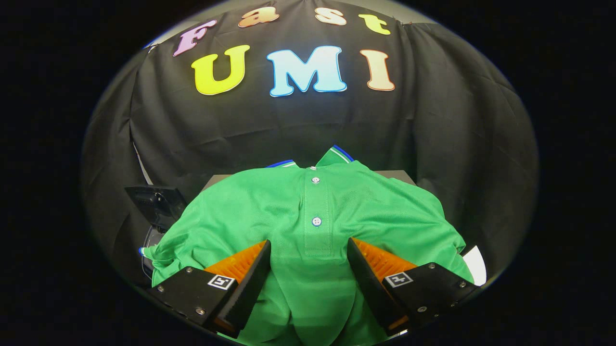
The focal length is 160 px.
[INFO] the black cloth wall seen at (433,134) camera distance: 572 mm
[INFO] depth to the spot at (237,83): 549 mm
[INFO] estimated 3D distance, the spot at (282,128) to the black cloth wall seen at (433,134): 748 mm
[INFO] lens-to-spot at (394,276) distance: 69 mm
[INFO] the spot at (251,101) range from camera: 616 mm
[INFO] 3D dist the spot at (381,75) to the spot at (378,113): 243 mm
